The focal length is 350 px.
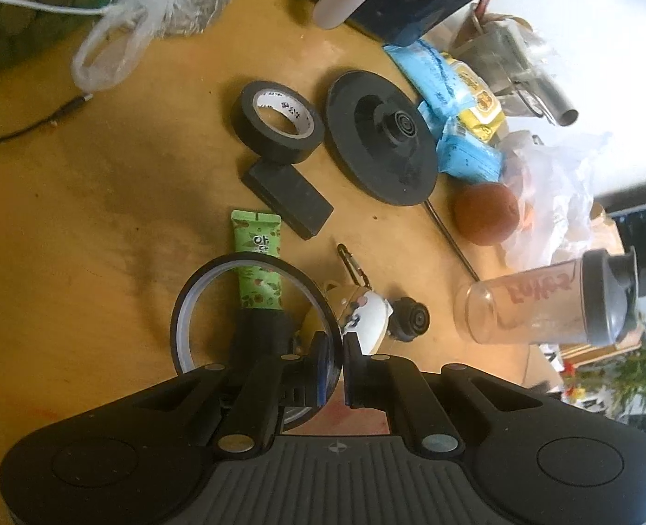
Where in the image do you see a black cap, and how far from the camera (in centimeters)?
[261,335], 17.8 centimeters

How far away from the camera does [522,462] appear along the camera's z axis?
0.158 feet

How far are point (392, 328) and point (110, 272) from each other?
0.215m

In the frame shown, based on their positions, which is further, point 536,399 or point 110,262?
point 110,262

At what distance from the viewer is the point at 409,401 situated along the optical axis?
72 millimetres

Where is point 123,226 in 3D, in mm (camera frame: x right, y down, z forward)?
(-122, -22, 183)

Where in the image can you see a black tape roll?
(277, 122)

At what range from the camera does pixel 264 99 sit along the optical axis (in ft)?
0.753

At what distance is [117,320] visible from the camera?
0.173 metres

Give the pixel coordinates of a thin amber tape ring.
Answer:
(187, 310)

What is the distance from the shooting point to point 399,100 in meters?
0.329

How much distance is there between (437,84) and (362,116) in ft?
0.505

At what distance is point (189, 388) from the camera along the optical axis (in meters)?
0.082

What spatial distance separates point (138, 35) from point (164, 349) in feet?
0.661

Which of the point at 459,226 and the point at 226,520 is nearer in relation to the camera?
the point at 226,520

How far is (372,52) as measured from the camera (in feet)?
1.131

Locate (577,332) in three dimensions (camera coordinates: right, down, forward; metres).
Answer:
(0.219, 0.062, 0.234)

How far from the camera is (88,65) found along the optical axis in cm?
15.3

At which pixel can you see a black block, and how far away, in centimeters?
[287, 197], 22.8 centimeters

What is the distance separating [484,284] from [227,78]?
315 mm

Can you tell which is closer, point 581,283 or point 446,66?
point 581,283
